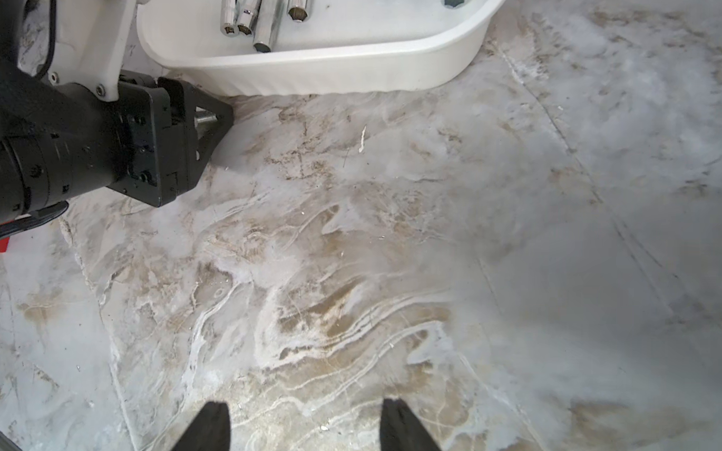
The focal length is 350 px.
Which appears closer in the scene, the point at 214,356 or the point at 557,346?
the point at 557,346

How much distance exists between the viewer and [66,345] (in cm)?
27.6

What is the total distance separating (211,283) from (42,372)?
0.19m

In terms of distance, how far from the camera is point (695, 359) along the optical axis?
205mm

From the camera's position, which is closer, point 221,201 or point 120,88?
point 120,88

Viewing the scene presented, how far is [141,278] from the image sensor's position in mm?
272

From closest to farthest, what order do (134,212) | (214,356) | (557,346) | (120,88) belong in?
(120,88) < (557,346) < (214,356) < (134,212)

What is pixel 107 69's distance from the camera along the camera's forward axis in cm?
16.6

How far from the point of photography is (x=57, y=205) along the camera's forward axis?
166 millimetres

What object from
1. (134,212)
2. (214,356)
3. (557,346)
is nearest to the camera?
(557,346)

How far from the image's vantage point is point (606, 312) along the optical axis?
21.4 cm

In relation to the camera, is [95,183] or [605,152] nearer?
[95,183]

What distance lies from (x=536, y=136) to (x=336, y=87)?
129 millimetres

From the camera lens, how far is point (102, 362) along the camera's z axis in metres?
0.27

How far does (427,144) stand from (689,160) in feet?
0.44

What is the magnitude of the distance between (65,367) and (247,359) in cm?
17.8

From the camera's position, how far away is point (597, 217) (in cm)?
22.2

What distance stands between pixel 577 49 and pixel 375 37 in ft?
0.42

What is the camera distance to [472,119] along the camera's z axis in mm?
243

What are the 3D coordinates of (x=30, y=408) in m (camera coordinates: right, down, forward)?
(-0.290, 0.151, 0.273)

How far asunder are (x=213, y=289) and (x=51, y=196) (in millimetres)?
127

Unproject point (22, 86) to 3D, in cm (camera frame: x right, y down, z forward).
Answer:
(-11.9, -4.6, 10.7)

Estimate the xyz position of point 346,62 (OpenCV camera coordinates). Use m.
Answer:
(-0.010, -0.088, 0.204)
